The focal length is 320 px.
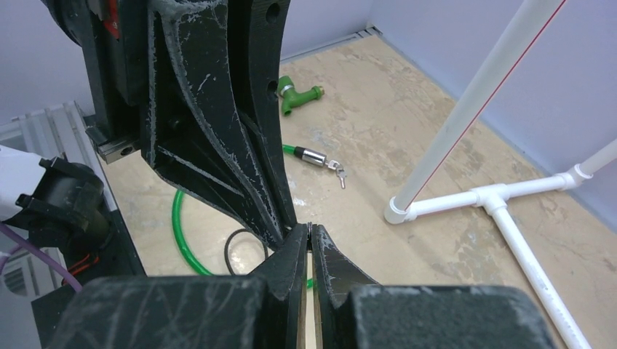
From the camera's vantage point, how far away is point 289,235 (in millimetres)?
122

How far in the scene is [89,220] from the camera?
37.0cm

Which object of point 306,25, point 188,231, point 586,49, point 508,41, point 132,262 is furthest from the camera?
point 306,25

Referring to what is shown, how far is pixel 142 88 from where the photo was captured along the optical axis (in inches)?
4.61

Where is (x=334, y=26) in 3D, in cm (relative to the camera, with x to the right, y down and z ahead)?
(5.3, -40.2, 83.0)

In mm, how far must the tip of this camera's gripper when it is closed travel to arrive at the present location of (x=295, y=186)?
401

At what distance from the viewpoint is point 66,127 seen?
1.830ft

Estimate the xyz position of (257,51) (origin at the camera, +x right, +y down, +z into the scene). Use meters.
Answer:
(-0.022, -0.050, 0.123)

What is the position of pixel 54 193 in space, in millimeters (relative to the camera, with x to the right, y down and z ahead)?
(-283, 15, 341)

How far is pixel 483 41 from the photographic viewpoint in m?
0.648

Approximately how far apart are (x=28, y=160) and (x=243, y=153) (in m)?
0.335

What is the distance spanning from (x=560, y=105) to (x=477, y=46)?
0.199m

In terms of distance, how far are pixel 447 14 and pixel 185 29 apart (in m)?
0.750

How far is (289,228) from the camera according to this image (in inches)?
6.43

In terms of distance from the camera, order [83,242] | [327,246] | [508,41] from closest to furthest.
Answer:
[327,246], [508,41], [83,242]

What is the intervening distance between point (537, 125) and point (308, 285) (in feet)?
2.385

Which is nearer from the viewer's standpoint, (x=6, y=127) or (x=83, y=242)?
(x=83, y=242)

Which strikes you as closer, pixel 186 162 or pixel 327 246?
pixel 327 246

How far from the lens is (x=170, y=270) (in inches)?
17.62

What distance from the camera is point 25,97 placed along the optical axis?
0.543 metres

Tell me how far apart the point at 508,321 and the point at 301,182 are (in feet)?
1.721

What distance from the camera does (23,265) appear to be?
0.422 meters

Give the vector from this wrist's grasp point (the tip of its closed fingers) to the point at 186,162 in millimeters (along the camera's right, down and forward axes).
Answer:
(-58, -34, 0)

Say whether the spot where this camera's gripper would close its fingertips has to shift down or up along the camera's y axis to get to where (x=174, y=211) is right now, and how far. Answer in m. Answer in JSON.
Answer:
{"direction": "down", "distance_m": 0.025}

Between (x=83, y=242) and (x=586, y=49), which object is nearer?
(x=83, y=242)

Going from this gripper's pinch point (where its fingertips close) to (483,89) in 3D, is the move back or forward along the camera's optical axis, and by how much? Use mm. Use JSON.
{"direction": "forward", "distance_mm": 135}

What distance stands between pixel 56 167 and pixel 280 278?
386mm
